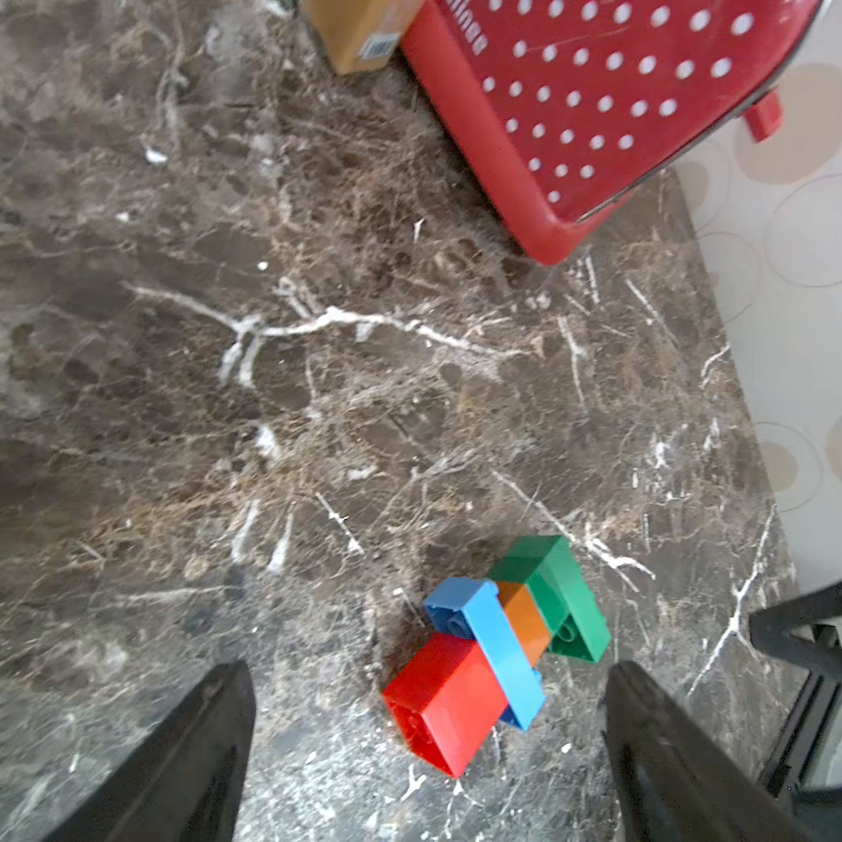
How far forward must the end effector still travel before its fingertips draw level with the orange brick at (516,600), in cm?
That'd be 10.5 centimetres.

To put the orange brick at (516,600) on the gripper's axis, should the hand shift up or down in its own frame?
In the gripper frame, pointing straight at the orange brick at (516,600) requires the gripper to move down.

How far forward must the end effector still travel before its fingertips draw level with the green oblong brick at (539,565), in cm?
That'd be 12.2 centimetres.

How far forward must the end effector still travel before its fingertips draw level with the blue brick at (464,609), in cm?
That'd be 9.0 centimetres.

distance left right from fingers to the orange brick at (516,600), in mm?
For the orange brick at (516,600): 45 millimetres to the right.

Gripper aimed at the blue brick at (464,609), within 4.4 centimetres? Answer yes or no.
No.

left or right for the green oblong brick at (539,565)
Pretty sure it's right.

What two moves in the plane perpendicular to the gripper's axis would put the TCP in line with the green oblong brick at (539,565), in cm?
The sideways and vertical offset from the gripper's axis to the green oblong brick at (539,565) is 6.0 centimetres to the right and 8.4 centimetres down.

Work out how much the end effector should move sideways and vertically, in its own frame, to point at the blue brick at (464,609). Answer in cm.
To line the gripper up with the blue brick at (464,609) in its own frame, it should move 1.9 centimetres to the right and 7.7 centimetres down.

